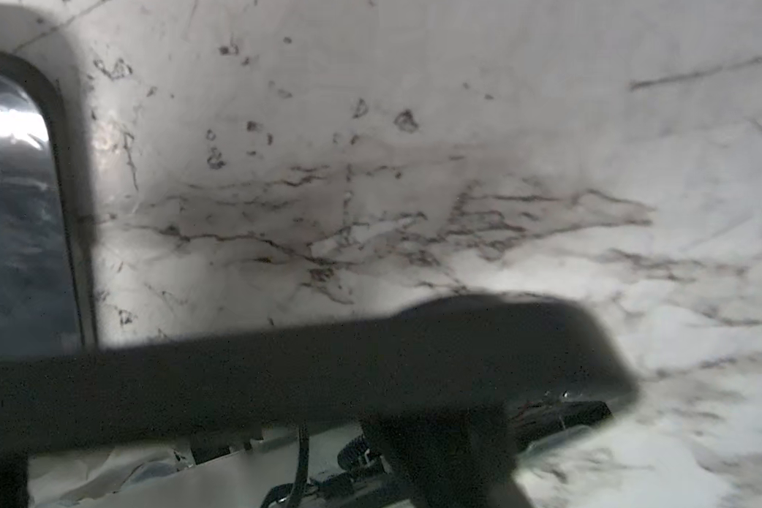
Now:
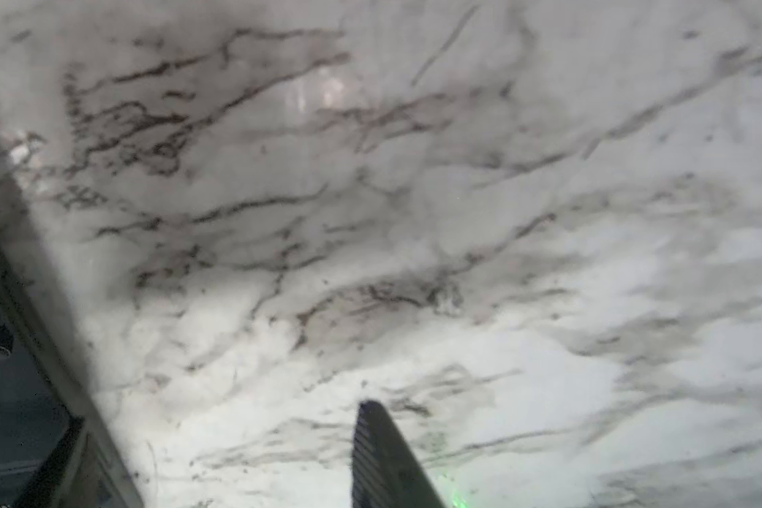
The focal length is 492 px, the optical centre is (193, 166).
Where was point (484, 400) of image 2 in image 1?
[613, 482]
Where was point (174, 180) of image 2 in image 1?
[491, 265]
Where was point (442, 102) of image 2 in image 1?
[696, 267]
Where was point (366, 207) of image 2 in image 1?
[607, 318]
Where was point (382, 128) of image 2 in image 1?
[648, 271]
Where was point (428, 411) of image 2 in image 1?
[566, 479]
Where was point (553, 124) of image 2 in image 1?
out of view
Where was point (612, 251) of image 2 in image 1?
out of view
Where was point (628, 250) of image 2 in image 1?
out of view
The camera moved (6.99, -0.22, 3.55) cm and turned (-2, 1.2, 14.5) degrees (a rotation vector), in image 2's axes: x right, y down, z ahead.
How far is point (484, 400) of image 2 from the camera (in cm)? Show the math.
In image 1: (613, 482)
Lens distortion: small, but non-square pixels can throw off triangulation
Estimated depth: about 11.4 cm
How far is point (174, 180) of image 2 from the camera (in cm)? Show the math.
In image 1: (491, 265)
Lens distortion: small
Corrected for the turn = (491, 265) rotated by (2, -1.2, -14.5) degrees = (489, 171)
Parallax in x = 489 - 174 = 315 px
Pixels from centre = 489 - 193 = 296 px
Depth = (focal length * move right - pixels from centre * move ahead) / parallax = (492 * 6.99 - 296 * 3.55) / 315 = (3439.08 - 1050.8) / 315 = 2388.28 / 315 = 7.6 cm
